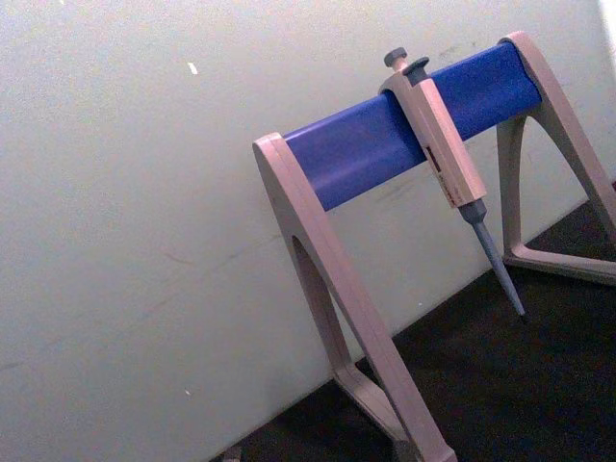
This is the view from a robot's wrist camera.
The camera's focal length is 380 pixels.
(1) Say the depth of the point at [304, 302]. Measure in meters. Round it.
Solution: approx. 0.42 m
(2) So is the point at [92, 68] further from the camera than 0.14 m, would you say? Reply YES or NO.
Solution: YES
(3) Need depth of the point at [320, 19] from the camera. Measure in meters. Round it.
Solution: approx. 0.37 m
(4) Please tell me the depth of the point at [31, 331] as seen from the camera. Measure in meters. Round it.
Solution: approx. 0.34 m
